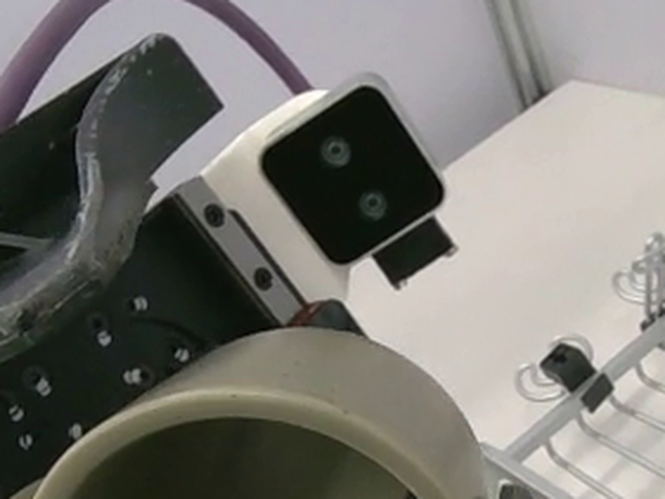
Say the depth of the spot at pixel (114, 159). ~0.179 meters
What's the depth of the spot at pixel (585, 166) in this frame? ~0.797 meters
What distance is the spot at pixel (55, 152) from the camera at? ~0.208 meters
In this photo, does the spot at pixel (552, 417) lie less than 0.8 meters from the point the shot was taken from? Write 1 for yes and 0 for no. 1
The spot at pixel (31, 337): more than 0.06 meters from the lens or not? Write 1 for yes and 0 for no. 1
Compute the norm of the vector from the spot at pixel (31, 337) to the spot at pixel (114, 159). ~0.060 meters
Quick one: the spot at pixel (528, 254) or the spot at pixel (315, 145), which is farther out from the camera? The spot at pixel (528, 254)
